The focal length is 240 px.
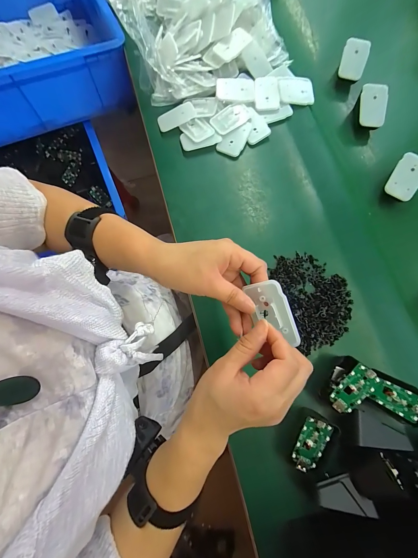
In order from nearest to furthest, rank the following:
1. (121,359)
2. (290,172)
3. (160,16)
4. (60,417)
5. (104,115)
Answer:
1. (60,417)
2. (121,359)
3. (290,172)
4. (160,16)
5. (104,115)

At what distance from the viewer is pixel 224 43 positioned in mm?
414

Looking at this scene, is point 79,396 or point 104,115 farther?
point 104,115

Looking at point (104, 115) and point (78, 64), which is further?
point (104, 115)

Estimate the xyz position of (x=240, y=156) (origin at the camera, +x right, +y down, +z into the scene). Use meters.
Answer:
(0.054, -0.211, 0.417)

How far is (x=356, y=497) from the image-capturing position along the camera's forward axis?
265 millimetres

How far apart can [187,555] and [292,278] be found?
0.640 m

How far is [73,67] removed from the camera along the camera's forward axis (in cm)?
47.9

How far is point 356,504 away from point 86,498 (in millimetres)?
277

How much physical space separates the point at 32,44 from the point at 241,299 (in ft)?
2.629

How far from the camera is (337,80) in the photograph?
44.0 cm

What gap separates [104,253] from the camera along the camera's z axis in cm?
26.0

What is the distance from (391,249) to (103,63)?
0.648 metres

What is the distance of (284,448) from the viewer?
308mm

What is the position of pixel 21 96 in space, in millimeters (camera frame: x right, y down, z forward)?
(-368, -359, 475)

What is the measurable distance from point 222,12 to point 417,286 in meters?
0.561

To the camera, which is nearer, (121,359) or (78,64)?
(121,359)

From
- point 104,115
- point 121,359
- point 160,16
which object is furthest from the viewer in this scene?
point 104,115

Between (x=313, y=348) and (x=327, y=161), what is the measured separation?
303mm

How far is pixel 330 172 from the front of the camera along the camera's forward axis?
0.401 metres

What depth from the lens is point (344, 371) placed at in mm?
314

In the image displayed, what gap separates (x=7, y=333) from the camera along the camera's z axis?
0.514 ft

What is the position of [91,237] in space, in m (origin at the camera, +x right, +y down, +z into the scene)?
(-0.124, -0.044, 0.255)
